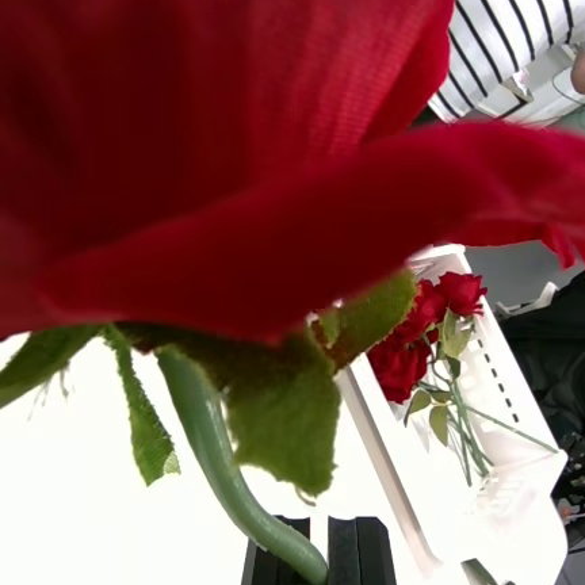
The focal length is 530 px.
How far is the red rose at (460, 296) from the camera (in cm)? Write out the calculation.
Physical size ≈ 5.8 cm
Edges: (459, 314), (463, 273)
Size in pixels = √((463 − 459)² + (314 − 273)²) = 41 px
Distance = focal length × physical size / size in pixels = 530 × 5.8 / 41 = 75.0 cm
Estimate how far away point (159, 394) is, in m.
0.485
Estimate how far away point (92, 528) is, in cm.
39.6
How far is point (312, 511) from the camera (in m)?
0.551
